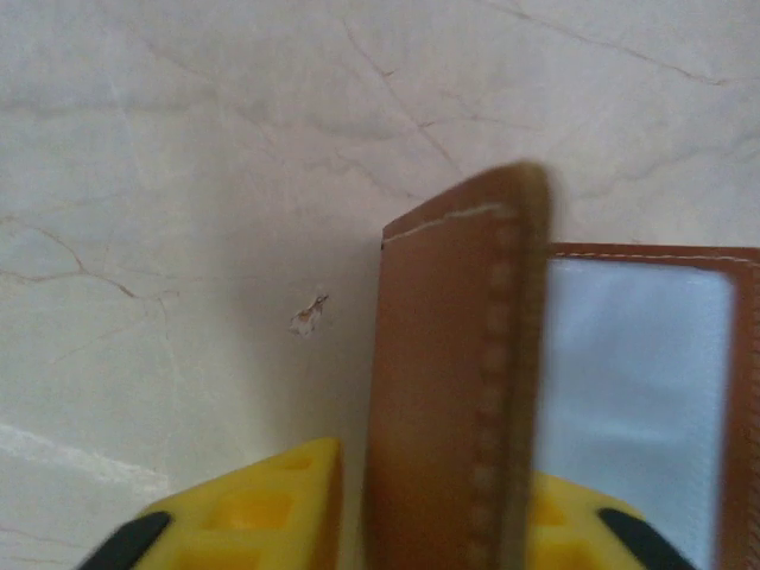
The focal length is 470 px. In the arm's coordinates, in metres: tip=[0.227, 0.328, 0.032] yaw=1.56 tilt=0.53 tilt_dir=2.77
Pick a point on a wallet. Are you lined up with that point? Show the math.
Wallet: pixel (591, 365)
Where the gripper would land: (376, 454)
Error right in the picture: about 0.056 m
Error up in the picture: about 0.016 m
Picture right, in the arm's axes = (cos(yaw), sin(yaw)) = (cos(1.56), sin(1.56)) = (0.011, 1.000)
Picture up, in the arm's axes = (-sin(yaw), cos(yaw)) = (-1.000, 0.011)
Move = error right * picture right + error up * picture up = 0.056 * (0.011, 1.000) + 0.016 * (-1.000, 0.011) = (-0.015, 0.056) m
Goal = tip + move = (0.227, 0.328) + (-0.015, 0.056) = (0.212, 0.384) m
Length of the move = sqrt((-0.015)^2 + 0.056^2) = 0.058 m
Lined up (within 0.02 m)? 0.058 >= 0.02, so no
